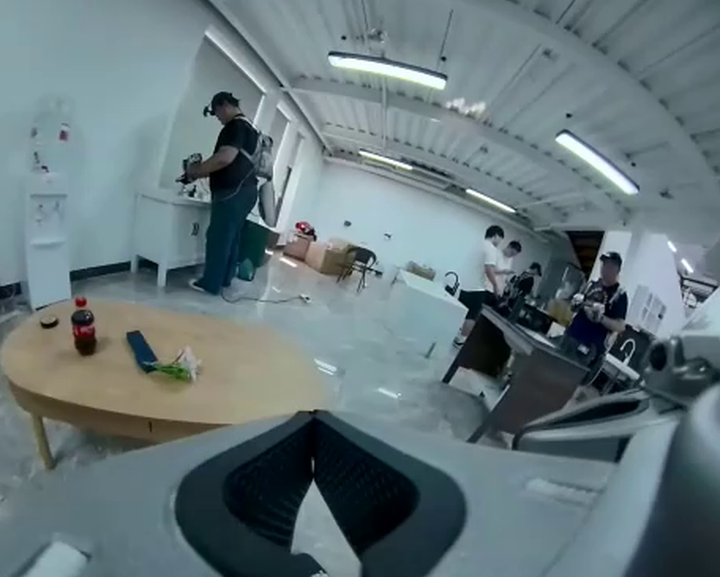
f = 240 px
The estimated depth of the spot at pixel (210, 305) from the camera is 175 centimetres.
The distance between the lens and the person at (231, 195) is 168 centimetres.
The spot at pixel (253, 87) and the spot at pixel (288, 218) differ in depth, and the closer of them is the spot at pixel (253, 87).
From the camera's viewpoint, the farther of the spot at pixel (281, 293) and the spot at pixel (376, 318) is the spot at pixel (376, 318).
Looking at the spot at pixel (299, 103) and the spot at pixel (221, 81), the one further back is the spot at pixel (299, 103).
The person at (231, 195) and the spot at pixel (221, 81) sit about 180 centimetres from each other.
